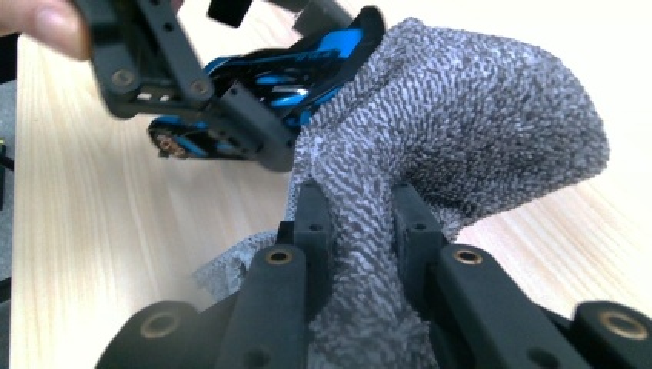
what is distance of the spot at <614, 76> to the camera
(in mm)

~254 mm

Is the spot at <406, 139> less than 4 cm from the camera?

no

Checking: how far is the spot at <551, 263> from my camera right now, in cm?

~18.8 cm

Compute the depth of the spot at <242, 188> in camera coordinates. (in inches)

~9.3 in

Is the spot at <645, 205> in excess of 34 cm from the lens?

no

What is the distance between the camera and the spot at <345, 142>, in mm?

~96 mm

